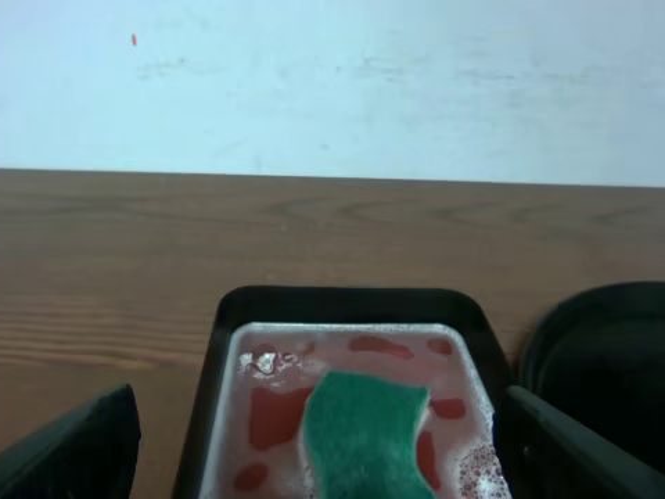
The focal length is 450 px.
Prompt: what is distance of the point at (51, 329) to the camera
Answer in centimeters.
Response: 33.5 cm

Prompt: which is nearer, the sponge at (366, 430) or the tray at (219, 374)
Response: the sponge

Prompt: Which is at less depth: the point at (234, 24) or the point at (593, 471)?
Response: the point at (593, 471)

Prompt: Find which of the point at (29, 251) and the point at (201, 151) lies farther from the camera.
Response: the point at (201, 151)

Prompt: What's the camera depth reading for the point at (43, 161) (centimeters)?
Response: 57.5 cm

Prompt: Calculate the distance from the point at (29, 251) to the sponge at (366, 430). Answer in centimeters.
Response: 37.1 cm

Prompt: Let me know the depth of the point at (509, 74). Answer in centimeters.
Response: 55.1 cm

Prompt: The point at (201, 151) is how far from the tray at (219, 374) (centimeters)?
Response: 36.9 cm

